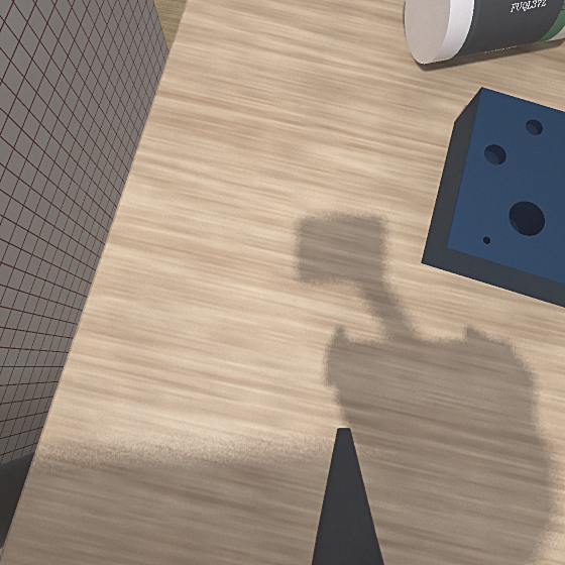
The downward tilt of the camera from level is 78 degrees.
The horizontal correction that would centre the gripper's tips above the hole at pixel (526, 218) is 14 cm.
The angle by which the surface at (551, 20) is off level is 75 degrees.
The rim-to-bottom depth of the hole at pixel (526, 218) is 2 cm.
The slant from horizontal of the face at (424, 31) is 90 degrees.
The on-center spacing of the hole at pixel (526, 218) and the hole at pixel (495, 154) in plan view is 4 cm.
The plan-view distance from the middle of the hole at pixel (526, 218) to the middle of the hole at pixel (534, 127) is 6 cm.
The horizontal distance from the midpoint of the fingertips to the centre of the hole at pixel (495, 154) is 16 cm.
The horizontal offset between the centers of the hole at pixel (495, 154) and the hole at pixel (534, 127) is 3 cm.
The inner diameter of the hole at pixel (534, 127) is 1 cm.
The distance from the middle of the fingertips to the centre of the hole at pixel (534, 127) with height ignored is 19 cm.
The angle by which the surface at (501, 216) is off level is 0 degrees.
